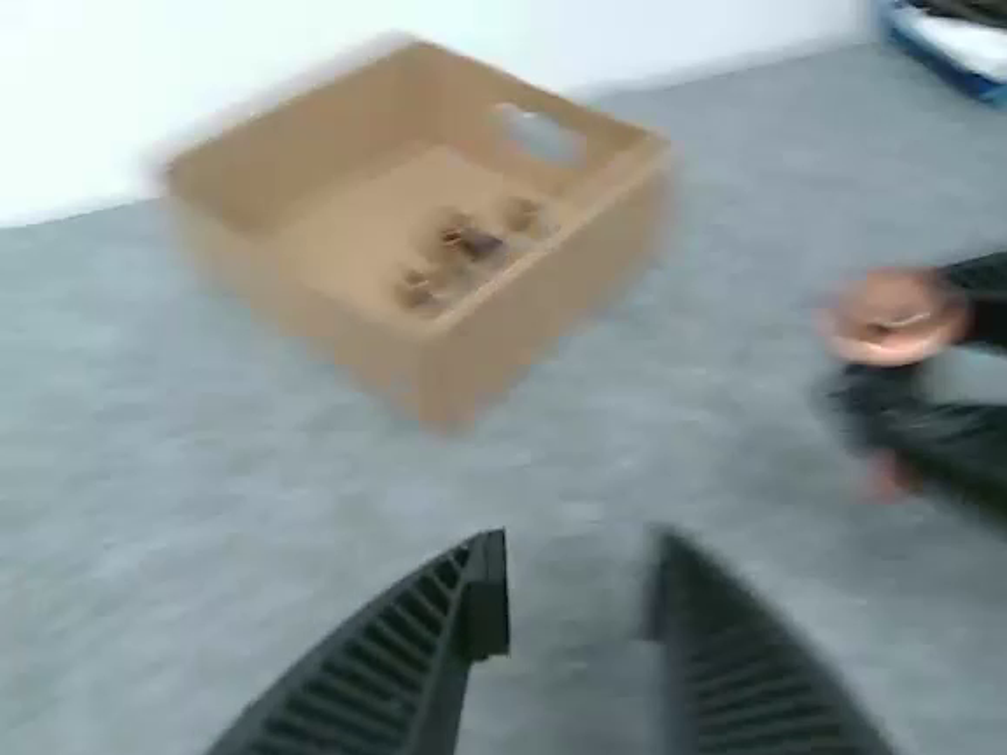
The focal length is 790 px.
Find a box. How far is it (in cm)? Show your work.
Location: (303, 205)
Opposite edges: (286, 101), (586, 313)
Size in the image = √((586 - 286)² + (313 - 101)²) = 367 px
Real size ≈ 20.8 cm
Depth = focal length × real size / size in the image = 790 × 20.8 / 367 = 44.8 cm
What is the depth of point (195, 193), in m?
0.42
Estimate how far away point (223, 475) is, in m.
0.34
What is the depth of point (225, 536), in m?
0.32
